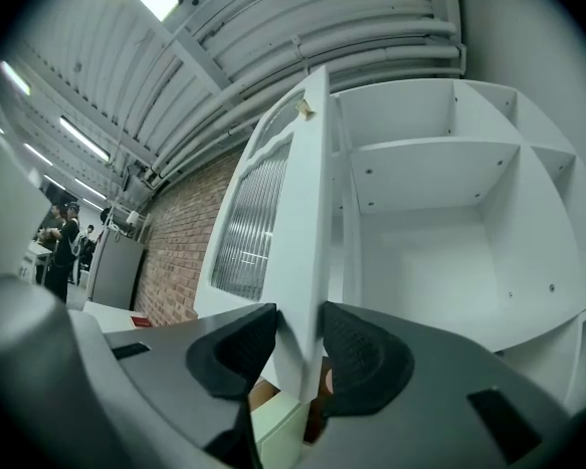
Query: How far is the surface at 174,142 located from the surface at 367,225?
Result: 195.2 cm
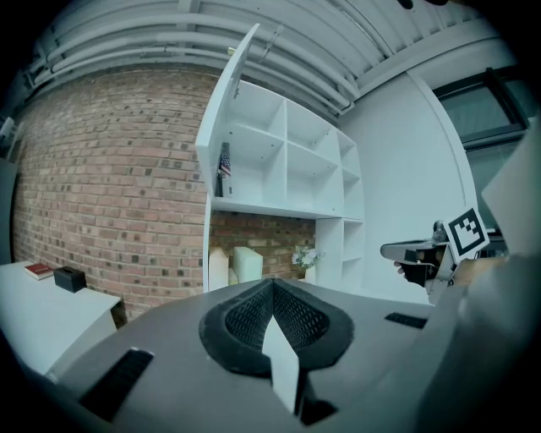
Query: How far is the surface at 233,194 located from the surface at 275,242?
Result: 40.0 cm
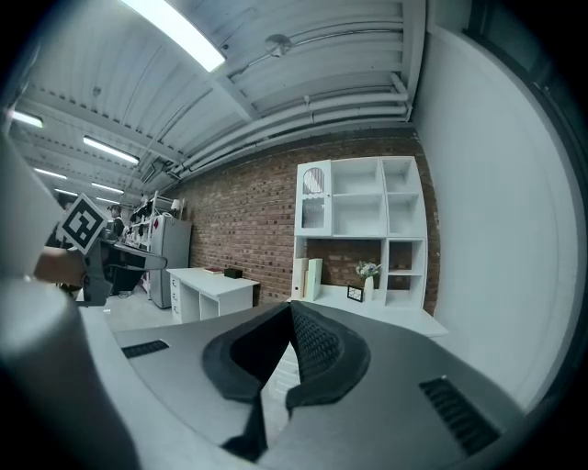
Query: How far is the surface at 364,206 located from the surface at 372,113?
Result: 97.7 cm
